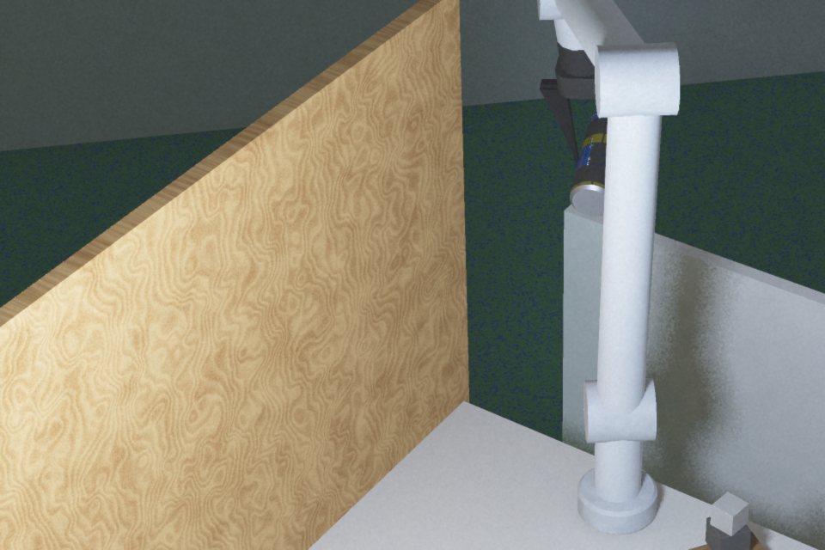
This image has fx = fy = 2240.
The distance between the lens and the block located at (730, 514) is 2.49 m.
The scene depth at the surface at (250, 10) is 4.92 m.
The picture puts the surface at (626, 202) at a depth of 2.28 m.
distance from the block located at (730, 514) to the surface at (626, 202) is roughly 0.42 m
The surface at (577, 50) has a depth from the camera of 2.53 m.
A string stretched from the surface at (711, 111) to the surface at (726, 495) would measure 2.66 m.
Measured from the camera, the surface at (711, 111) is 5.08 m away.
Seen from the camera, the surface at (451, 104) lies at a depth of 2.54 m.
